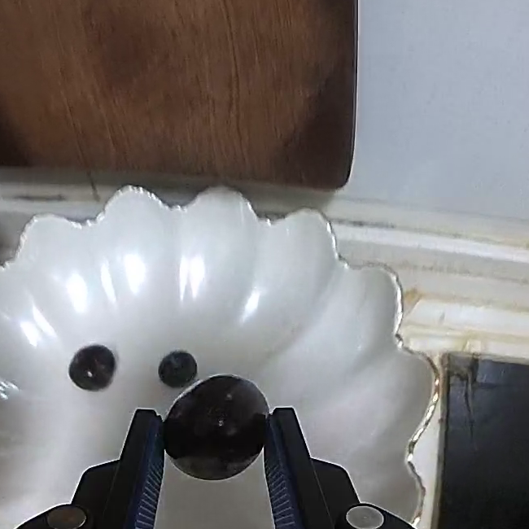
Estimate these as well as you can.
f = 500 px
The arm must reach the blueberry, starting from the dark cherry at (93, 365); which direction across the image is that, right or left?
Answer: right
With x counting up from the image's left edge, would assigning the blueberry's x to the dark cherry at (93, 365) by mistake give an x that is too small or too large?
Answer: too large
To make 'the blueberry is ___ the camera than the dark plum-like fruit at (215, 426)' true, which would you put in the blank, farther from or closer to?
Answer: farther from
